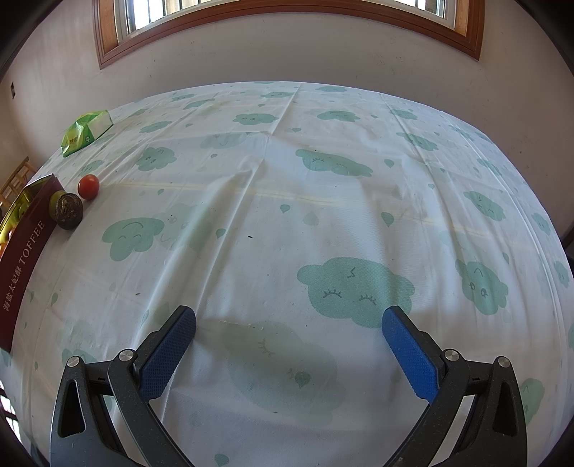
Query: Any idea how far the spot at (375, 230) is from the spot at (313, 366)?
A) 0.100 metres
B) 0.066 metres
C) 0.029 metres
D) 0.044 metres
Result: A
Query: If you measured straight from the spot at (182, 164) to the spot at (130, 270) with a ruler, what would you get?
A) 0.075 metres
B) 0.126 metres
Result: B
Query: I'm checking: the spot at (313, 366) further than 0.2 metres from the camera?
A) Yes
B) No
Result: B
